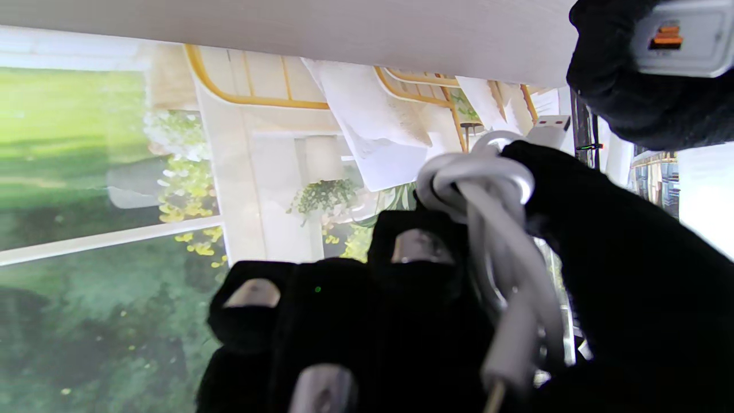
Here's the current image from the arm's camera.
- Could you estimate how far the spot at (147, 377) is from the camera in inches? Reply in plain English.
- The depth is 12.6in.
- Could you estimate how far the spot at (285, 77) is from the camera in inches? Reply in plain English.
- The depth is 17.4in.
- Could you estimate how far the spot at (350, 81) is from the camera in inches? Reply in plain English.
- The depth is 20.0in.
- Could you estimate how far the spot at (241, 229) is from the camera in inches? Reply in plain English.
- The depth is 15.5in.
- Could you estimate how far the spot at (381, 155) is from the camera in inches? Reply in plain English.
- The depth is 21.3in.
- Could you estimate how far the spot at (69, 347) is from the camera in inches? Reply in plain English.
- The depth is 11.2in.
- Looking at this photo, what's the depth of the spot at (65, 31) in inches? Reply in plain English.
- 11.7in from the camera.
